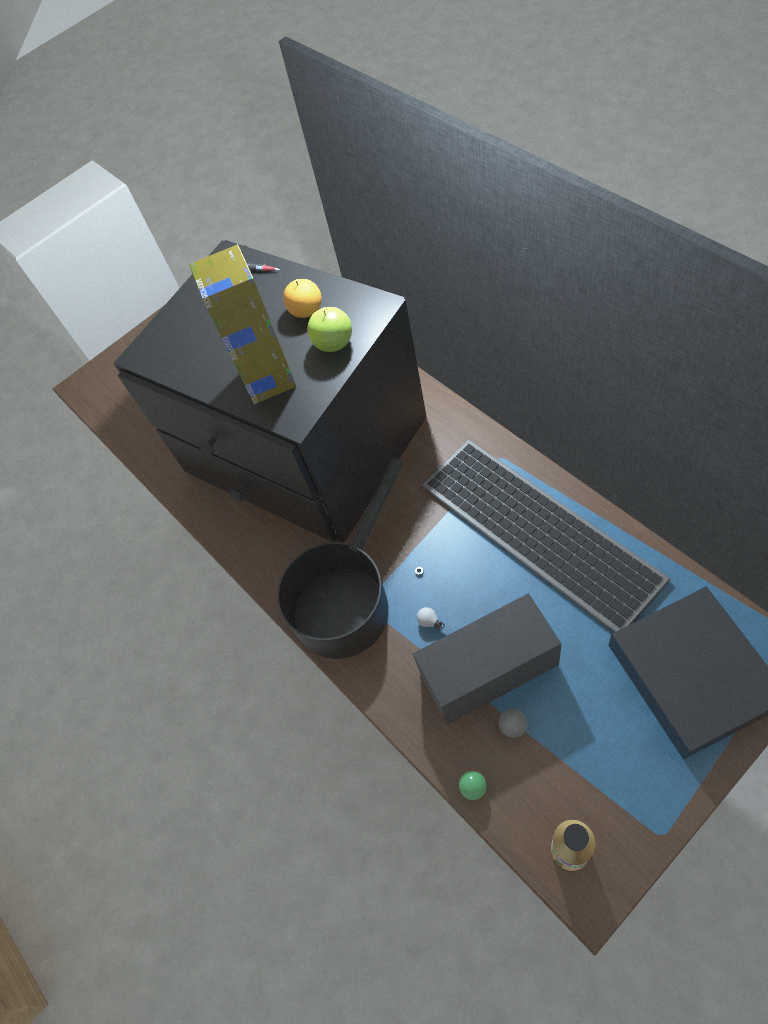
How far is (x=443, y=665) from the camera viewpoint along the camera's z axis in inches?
44.64

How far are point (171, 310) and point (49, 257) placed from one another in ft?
1.814

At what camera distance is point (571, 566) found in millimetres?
1267

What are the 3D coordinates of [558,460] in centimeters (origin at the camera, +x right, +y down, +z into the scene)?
(43.3, -12.8, 191.1)

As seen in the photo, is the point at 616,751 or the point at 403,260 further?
the point at 403,260

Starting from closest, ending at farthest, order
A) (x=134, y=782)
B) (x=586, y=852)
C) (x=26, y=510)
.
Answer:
(x=586, y=852) < (x=134, y=782) < (x=26, y=510)

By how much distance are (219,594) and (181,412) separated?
4.156 feet

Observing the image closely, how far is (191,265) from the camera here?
3.304 ft

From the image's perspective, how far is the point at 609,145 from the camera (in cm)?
316.3

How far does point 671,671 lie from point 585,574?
208mm

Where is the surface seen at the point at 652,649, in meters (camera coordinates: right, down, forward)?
(0.399, 0.204, 1.145)

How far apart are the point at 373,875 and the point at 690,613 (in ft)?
3.933

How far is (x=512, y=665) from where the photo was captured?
111.8cm

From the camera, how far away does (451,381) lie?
206.1 centimetres

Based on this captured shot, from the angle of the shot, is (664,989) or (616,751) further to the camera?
(664,989)

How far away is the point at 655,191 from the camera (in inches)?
117.73

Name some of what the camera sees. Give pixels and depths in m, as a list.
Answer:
- bottle (572,845): 0.939 m

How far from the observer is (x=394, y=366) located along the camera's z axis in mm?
1277
